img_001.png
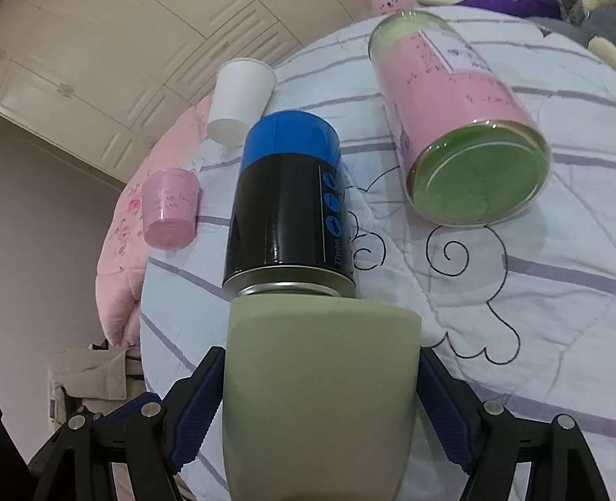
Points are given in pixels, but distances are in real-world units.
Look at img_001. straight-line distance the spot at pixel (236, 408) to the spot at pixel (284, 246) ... 0.065 meters.
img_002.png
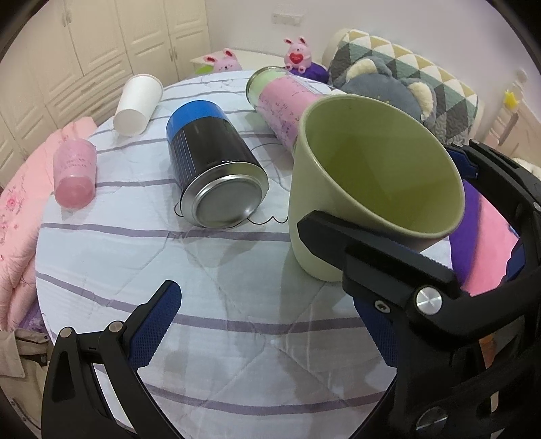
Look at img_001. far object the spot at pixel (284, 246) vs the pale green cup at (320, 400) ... The spot at pixel (284, 246).
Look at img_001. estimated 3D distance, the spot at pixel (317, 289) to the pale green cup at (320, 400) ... 0.046 meters.
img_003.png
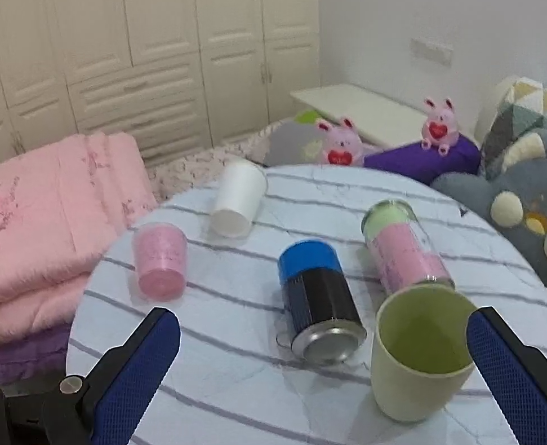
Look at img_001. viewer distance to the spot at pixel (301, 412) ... 0.080 meters.
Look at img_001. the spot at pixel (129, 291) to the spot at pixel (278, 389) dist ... 0.952 meters.
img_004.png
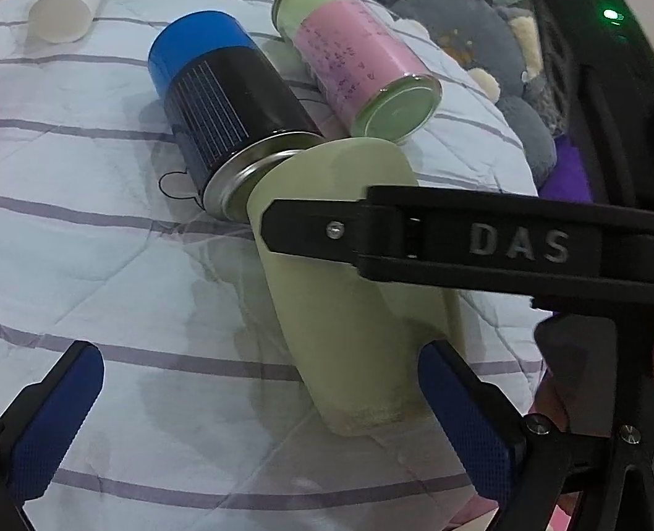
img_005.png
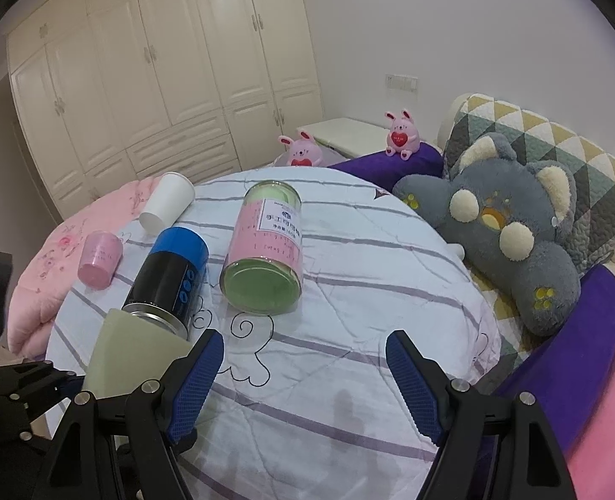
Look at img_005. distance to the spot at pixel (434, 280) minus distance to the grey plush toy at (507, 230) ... -0.273 meters.
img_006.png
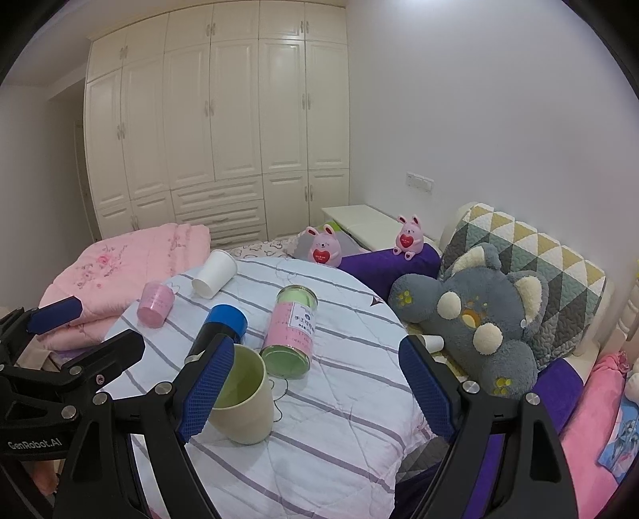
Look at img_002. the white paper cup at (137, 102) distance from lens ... 0.205 meters.
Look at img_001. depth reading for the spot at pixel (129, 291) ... 0.821 meters.
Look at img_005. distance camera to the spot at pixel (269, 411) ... 0.149 meters.
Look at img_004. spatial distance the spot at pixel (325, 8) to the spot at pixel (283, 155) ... 0.136 meters.
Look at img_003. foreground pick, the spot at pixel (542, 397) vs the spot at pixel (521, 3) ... The spot at pixel (542, 397).
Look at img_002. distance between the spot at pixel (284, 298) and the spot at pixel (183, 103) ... 0.314 meters.
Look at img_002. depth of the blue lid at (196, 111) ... 0.152 meters.
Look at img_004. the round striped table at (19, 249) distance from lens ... 0.141 meters.
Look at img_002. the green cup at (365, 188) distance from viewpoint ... 0.123 meters.
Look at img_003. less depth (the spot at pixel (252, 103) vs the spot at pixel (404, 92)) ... The spot at pixel (404, 92).
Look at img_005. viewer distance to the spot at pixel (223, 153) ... 1.820 meters.
